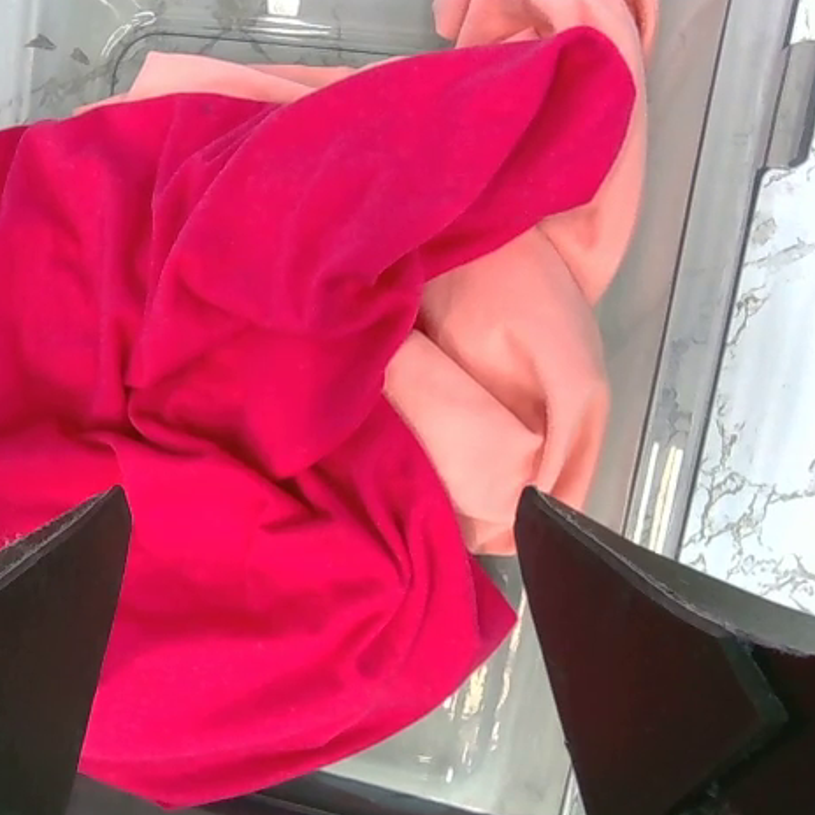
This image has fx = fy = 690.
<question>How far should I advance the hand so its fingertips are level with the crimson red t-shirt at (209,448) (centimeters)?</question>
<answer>about 7.5 cm</answer>
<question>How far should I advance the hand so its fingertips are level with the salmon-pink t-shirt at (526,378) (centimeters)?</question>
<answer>about 7.9 cm</answer>
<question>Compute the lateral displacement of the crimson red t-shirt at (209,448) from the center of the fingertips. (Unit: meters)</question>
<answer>left: 0.041 m</answer>
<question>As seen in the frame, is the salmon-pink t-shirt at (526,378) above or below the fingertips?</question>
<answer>above</answer>
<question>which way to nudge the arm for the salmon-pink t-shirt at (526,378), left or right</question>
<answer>right</answer>
